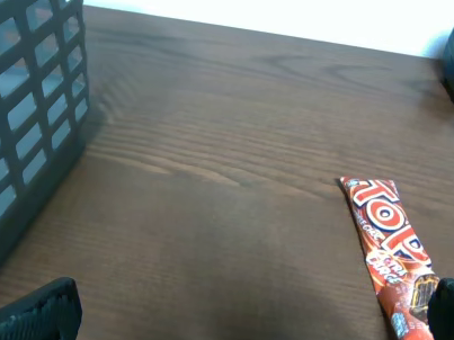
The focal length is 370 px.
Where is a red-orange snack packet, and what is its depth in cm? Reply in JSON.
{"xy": [404, 280], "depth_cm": 24.5}
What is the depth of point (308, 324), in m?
0.24
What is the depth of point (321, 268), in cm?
27.0
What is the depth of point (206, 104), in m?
0.41
